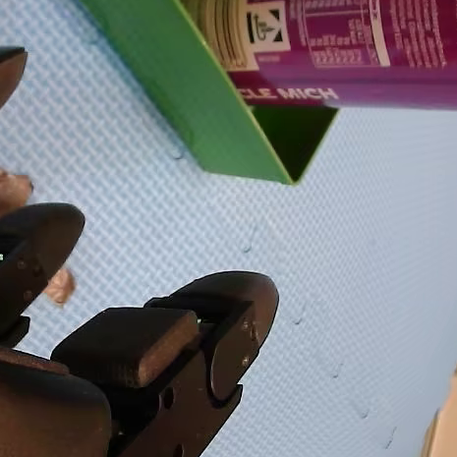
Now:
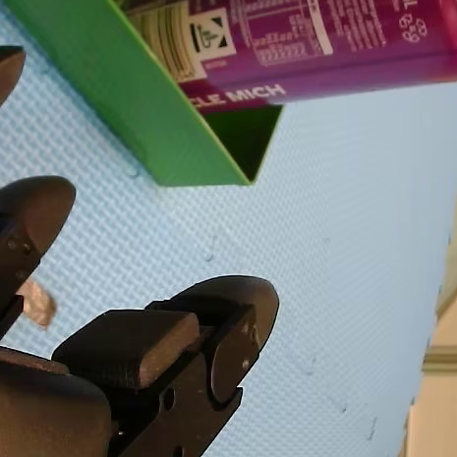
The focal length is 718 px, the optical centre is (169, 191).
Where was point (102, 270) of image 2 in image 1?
[130, 252]
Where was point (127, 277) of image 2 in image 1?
[155, 261]
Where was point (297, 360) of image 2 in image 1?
[324, 361]
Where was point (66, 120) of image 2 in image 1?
[111, 94]
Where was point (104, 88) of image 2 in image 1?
[153, 67]
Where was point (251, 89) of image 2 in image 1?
[303, 89]
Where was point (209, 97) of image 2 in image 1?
[260, 90]
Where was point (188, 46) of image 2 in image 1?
[243, 35]
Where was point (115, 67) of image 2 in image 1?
[165, 47]
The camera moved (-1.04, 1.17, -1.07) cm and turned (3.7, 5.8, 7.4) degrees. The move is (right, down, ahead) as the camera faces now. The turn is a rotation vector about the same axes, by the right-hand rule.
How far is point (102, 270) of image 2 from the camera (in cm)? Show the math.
In image 1: (130, 252)
Lens distortion: small
With the camera's turn undone = (130, 252) rotated by (-3.7, -5.8, -7.4) degrees = (67, 309)
Shift in y = 309 − 270 = 39 px
Pixels from centre = 309 − 191 = 118 px
Depth = (focal length × move down − pixels from centre × move ahead) / shift = (718 × 1.17 − 118 × (-1.07)) / 39 = (840.06 − (-126.26)) / 39 = 966.32 / 39 = 24.8 cm
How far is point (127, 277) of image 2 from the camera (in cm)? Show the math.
In image 1: (155, 261)
Lens distortion: small
With the camera's turn undone = (155, 261) rotated by (-3.7, -5.8, -7.4) degrees = (94, 315)
Shift in y = 315 − 277 = 38 px
Pixels from centre = 315 − 191 = 124 px
Depth = (focal length × move down − pixels from centre × move ahead) / shift = (718 × 1.17 − 124 × (-1.07)) / 38 = (840.06 − (-132.68)) / 38 = 972.74 / 38 = 25.6 cm
